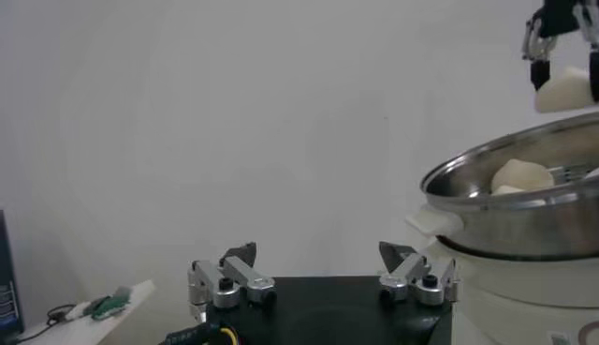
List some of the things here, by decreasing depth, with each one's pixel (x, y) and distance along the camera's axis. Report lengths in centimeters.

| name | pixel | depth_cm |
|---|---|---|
| white electric cooker | [527, 268] | 31.0 |
| metal steamer pot | [560, 222] | 27.7 |

